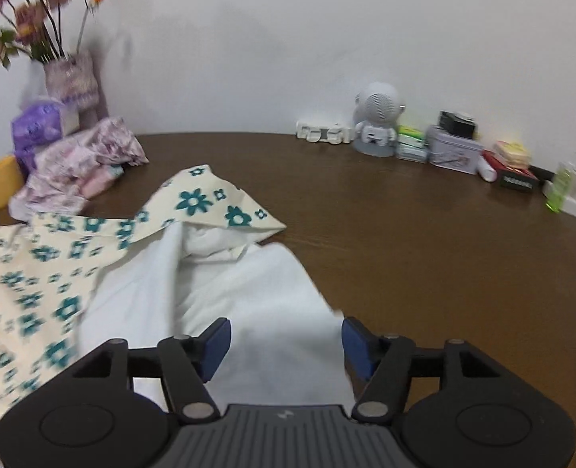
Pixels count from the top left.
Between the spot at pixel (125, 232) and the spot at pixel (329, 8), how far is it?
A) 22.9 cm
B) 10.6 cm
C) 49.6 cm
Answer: C
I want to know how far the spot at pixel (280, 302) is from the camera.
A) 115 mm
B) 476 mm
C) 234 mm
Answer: C
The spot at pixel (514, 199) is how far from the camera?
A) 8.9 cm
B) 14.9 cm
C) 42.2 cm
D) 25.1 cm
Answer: C
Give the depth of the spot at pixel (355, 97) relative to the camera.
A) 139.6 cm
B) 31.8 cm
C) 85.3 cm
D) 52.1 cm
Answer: D
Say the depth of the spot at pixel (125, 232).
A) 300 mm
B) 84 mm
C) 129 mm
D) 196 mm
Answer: A
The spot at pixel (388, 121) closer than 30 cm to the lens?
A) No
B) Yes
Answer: A
